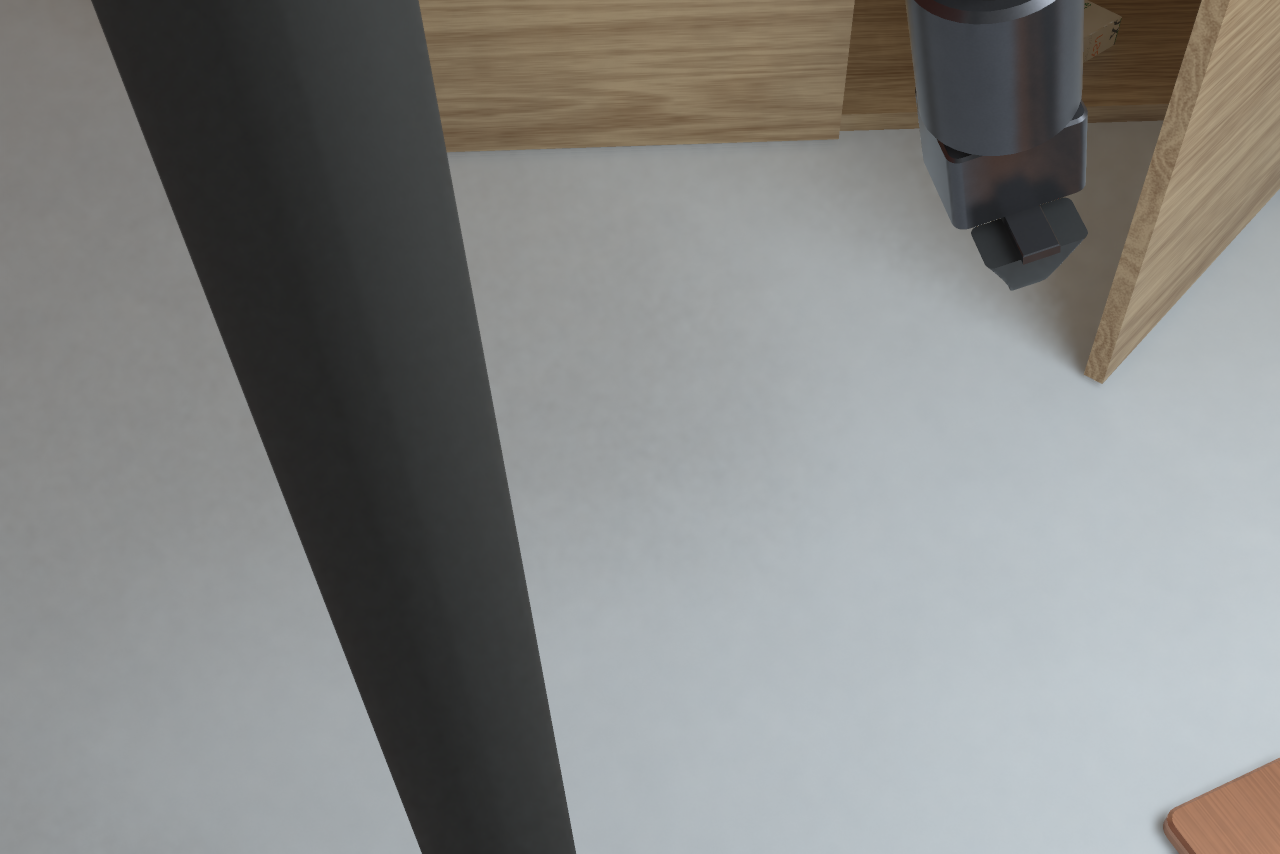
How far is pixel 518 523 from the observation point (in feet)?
2.82

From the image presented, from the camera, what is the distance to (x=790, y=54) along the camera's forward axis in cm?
106.6

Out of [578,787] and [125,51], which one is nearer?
[125,51]

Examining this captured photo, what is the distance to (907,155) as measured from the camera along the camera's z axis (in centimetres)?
111.4

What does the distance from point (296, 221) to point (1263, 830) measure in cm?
65.2

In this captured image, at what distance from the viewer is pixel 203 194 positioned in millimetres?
217

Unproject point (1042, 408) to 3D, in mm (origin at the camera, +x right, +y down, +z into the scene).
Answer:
(266, -12, 922)

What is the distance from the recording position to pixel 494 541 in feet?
1.01

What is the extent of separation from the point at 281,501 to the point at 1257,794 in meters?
0.58

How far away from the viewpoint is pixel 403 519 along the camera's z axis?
11.01 inches

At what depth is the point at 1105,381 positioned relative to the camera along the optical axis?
3.079 feet

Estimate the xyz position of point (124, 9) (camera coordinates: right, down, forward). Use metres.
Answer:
(-0.072, -0.058, 0.193)

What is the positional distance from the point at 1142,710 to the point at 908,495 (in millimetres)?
189

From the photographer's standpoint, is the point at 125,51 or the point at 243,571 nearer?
the point at 125,51

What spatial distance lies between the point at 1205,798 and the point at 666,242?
1.761ft

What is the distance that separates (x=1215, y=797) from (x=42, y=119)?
101.1cm

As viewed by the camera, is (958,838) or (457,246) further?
(958,838)

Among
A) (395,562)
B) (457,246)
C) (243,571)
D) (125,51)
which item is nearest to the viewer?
(125,51)

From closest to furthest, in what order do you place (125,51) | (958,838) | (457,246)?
(125,51) < (457,246) < (958,838)

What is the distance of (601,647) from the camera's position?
0.80 m

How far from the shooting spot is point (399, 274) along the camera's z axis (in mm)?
236

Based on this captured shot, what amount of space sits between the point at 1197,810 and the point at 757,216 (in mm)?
537

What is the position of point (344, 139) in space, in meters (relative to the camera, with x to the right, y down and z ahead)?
(-0.045, -0.044, 0.212)
